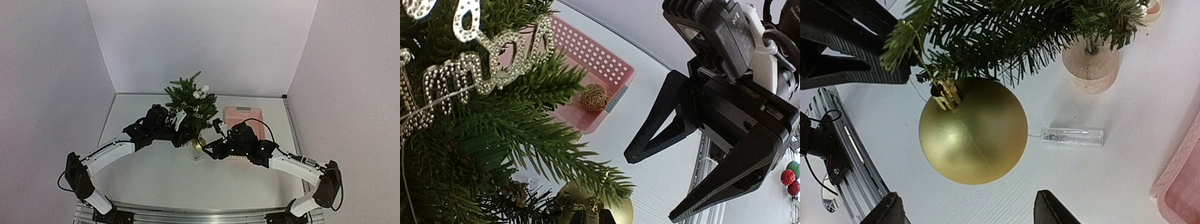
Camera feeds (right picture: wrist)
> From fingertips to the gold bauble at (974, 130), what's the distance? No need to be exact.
Roughly 0.03 m.
